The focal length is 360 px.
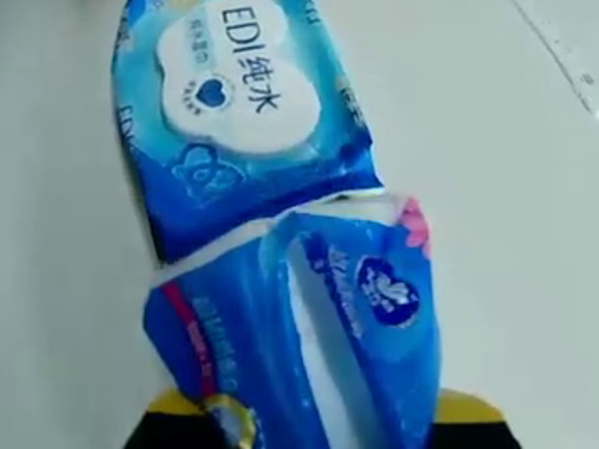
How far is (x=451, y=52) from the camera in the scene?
0.740 feet

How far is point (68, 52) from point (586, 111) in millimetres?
430

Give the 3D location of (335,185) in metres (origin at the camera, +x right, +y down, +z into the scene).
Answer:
(0.015, -0.016, 0.144)

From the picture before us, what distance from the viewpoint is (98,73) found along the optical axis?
190 millimetres

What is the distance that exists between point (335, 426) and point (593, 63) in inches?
17.06

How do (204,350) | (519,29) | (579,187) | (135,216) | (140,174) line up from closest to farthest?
(204,350)
(140,174)
(135,216)
(579,187)
(519,29)

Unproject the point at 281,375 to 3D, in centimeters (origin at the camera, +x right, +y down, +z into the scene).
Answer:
(-0.4, 3.4, 7.4)

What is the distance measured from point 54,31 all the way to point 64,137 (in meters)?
0.115

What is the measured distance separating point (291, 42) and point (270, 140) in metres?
0.060

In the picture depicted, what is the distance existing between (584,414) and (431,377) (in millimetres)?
203

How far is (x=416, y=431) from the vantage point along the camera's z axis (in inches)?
2.68

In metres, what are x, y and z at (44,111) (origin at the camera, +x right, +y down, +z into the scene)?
(-0.167, -0.072, 0.179)

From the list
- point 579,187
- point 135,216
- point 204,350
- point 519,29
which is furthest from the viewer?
point 519,29

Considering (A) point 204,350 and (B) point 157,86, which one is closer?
(A) point 204,350

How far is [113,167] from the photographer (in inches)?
6.84

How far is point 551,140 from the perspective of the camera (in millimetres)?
215

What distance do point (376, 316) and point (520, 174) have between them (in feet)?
0.604

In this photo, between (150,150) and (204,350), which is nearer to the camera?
(204,350)

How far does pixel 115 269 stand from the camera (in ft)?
0.522

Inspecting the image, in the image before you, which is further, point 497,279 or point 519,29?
point 519,29

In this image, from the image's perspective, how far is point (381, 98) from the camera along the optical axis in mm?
204

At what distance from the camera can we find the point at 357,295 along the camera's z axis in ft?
0.275

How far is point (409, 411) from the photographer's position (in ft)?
0.229
